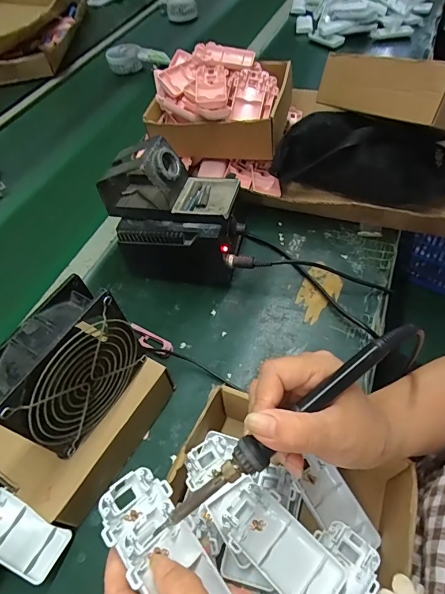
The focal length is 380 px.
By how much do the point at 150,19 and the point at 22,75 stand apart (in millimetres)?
563

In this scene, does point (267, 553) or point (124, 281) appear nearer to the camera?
point (267, 553)

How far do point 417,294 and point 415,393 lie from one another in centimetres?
122.8

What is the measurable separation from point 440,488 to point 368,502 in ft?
0.270

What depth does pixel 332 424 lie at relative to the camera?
236 millimetres

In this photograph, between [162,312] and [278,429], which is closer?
[278,429]

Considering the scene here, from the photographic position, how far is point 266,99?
1.905ft

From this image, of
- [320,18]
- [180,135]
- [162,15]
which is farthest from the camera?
[162,15]

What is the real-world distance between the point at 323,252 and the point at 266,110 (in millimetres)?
238

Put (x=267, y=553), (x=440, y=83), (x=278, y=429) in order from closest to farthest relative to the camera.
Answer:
1. (x=278, y=429)
2. (x=267, y=553)
3. (x=440, y=83)

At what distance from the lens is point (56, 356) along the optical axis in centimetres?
28.2

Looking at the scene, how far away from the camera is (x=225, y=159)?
2.063ft

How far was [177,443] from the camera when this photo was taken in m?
0.394

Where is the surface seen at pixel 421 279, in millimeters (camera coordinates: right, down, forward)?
(703, -60, 1347)

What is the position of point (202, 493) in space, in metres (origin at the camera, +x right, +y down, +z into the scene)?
(-0.013, 0.123, 0.239)

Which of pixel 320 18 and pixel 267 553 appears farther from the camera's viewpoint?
pixel 320 18

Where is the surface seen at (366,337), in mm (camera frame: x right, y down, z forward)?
(171, 48, 452)

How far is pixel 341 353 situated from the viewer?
445 mm

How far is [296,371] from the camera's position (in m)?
0.250

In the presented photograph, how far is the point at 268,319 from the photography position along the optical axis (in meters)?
0.478

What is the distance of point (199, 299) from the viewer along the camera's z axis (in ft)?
1.668

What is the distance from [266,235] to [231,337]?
0.586 feet

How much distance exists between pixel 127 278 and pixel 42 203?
0.326 m
